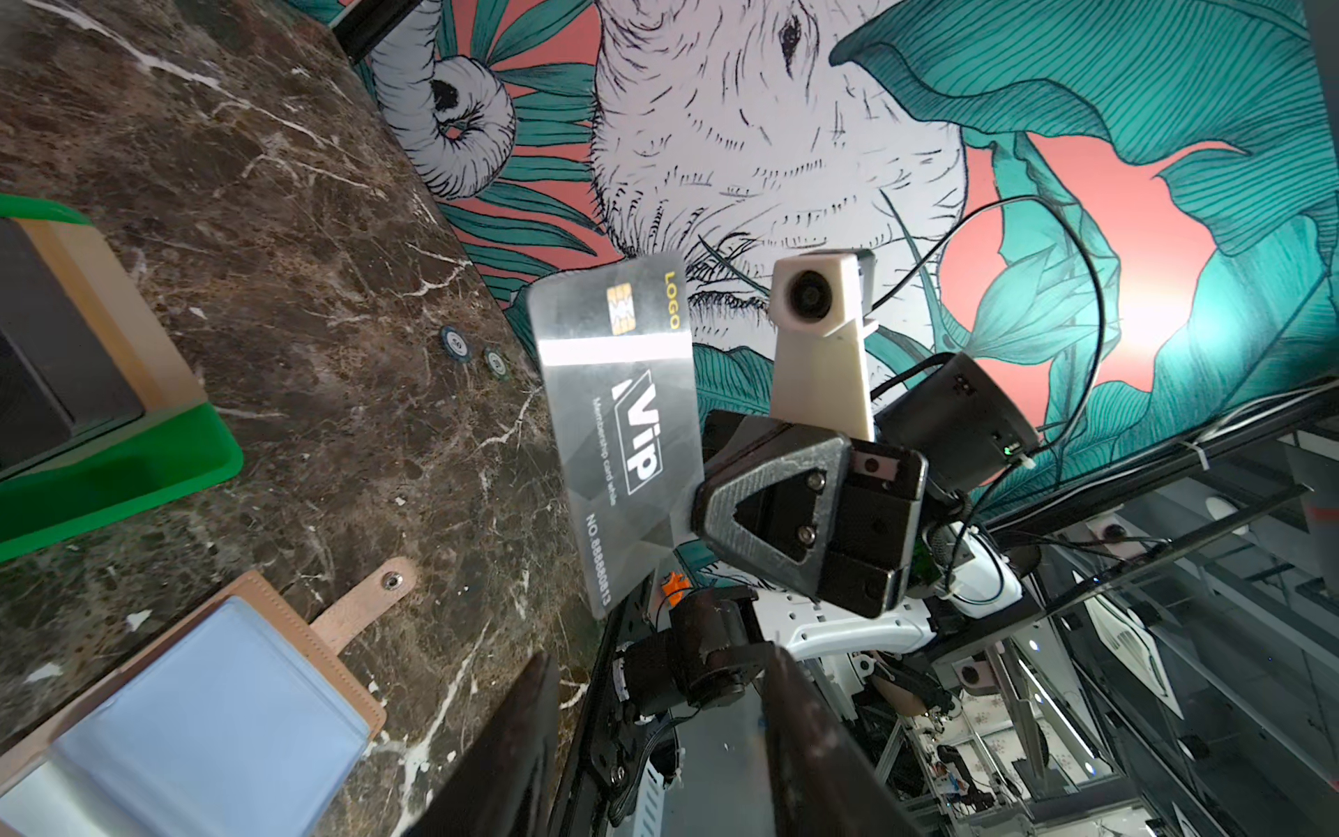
With x growing to the right, is centre_x minus the green tray at pixel (183, 455)'s x greater than zero?
yes
In standard image coordinates, is the x value of the green tray at pixel (183, 455) less than half the image width?
yes
